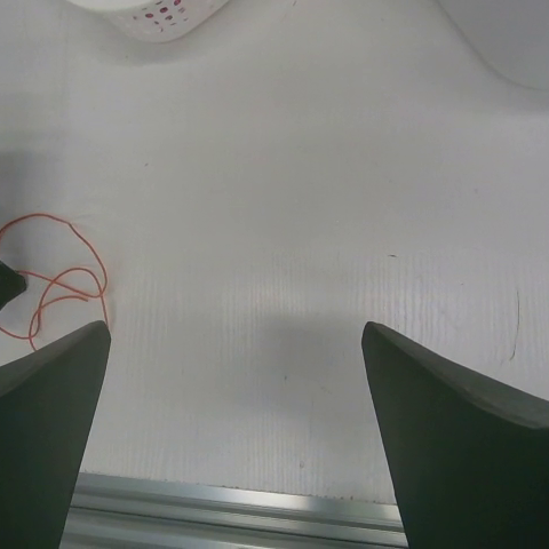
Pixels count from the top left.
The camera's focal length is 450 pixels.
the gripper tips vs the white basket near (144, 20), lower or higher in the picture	Lower
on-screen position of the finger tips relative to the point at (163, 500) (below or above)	Above
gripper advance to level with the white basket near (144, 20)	280 mm
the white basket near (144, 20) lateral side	Left
